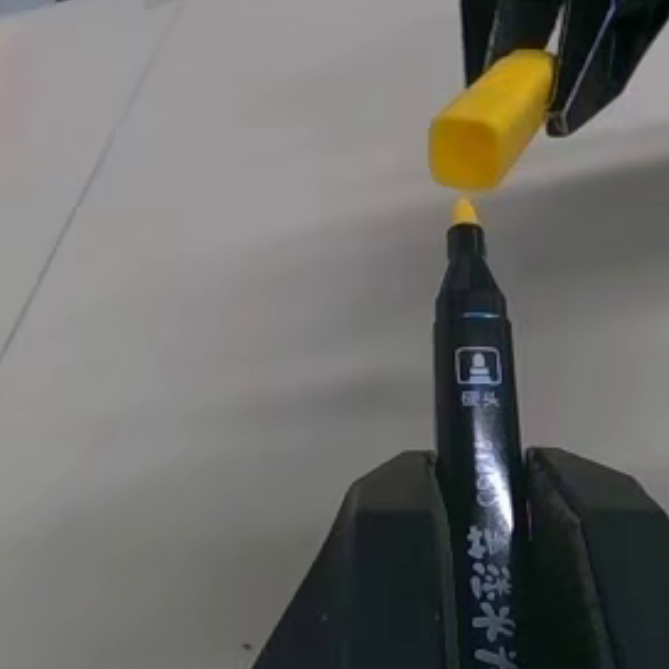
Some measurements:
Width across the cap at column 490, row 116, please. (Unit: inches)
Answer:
Roughly 0.5 inches.
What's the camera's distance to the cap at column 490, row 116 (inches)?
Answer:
Roughly 4.9 inches.
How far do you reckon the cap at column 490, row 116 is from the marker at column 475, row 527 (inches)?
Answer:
Roughly 2.4 inches.
